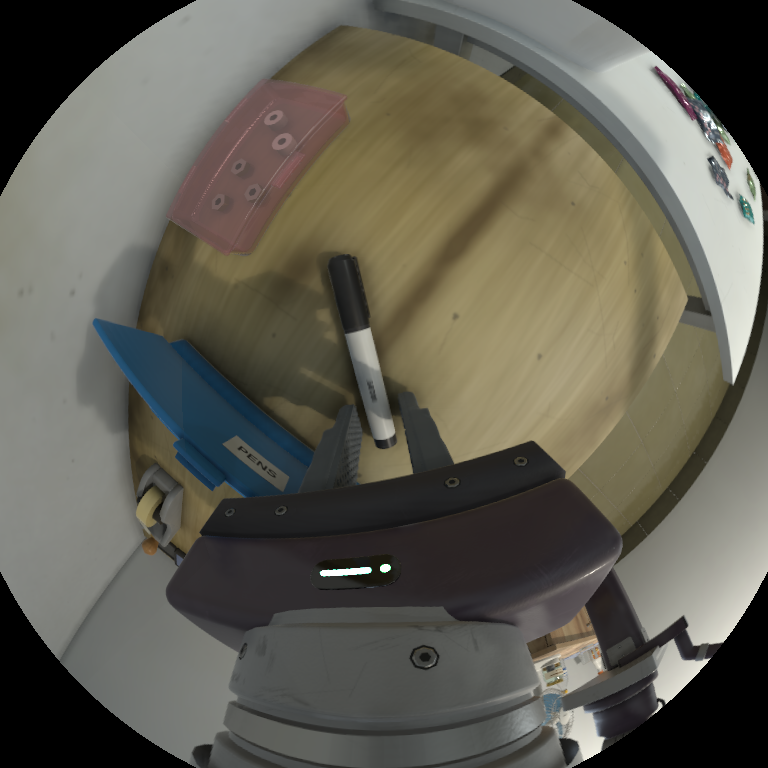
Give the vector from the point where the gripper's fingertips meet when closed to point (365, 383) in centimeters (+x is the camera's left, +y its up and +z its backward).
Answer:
(0.9, 2.2, 1.7)

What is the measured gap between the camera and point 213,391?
159 mm

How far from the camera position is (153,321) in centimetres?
18.0

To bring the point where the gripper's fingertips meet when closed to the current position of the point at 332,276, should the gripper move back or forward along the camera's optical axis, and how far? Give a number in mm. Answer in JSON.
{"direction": "back", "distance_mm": 38}

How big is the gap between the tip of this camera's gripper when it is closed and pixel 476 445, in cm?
8.4

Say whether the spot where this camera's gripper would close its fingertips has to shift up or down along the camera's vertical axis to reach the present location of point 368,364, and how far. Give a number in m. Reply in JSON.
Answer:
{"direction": "up", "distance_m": 0.034}

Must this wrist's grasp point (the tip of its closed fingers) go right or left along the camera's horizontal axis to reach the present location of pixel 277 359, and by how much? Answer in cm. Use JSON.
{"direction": "left", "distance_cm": 7.8}

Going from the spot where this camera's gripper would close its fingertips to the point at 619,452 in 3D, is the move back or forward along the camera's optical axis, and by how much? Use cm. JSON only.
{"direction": "forward", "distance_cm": 81.2}

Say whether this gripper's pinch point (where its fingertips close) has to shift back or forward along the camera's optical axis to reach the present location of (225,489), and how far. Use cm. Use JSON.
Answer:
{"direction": "forward", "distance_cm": 5.8}

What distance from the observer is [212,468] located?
3.59 inches

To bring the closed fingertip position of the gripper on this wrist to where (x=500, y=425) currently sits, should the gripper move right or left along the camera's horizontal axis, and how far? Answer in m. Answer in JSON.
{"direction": "right", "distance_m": 0.096}

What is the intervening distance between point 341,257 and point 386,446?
0.131 meters

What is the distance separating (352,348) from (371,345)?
0.012m

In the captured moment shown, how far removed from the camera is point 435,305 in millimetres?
163

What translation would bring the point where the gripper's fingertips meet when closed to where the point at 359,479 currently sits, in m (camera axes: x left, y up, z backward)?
(0.018, -0.063, -0.032)

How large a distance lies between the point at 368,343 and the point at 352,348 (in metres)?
0.011

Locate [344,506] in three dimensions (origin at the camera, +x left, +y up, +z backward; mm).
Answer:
(11, -34, -65)

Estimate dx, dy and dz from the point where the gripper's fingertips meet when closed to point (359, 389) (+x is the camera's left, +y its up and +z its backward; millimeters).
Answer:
(15, 17, -3)

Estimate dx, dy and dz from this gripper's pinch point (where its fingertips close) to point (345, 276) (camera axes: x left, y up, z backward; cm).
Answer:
(2.0, 8.6, 4.0)

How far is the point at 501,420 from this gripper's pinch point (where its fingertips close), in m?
0.096
